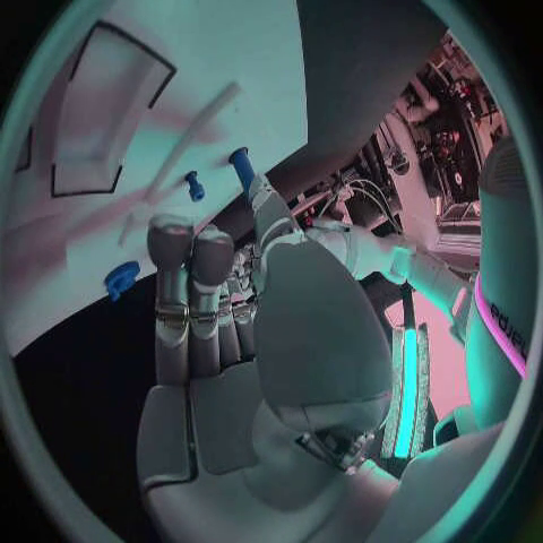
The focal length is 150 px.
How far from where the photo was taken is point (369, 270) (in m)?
0.38

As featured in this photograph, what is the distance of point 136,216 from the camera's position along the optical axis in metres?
0.11

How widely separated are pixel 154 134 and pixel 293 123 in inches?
5.70

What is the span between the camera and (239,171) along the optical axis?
13.0 centimetres

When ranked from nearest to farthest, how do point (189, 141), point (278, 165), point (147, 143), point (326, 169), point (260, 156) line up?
1. point (147, 143)
2. point (189, 141)
3. point (260, 156)
4. point (278, 165)
5. point (326, 169)

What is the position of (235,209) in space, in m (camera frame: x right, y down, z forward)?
(-0.070, -0.108, 0.320)

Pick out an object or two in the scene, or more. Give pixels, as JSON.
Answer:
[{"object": "board", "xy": [192, 79]}]

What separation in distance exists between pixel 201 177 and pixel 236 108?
0.07 meters

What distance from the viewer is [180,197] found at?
0.458 feet

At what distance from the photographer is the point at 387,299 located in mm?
2403

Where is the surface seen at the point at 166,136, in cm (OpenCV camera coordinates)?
(-6.6, -7.1, 7.2)

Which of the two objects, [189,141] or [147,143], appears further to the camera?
[189,141]

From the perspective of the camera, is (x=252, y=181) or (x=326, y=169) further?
(x=326, y=169)

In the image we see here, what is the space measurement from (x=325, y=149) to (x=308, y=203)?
1265mm

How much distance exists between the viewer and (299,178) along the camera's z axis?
0.37 m

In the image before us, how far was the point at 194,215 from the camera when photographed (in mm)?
202

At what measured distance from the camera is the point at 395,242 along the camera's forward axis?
369 mm

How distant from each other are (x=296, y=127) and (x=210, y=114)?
0.12 metres
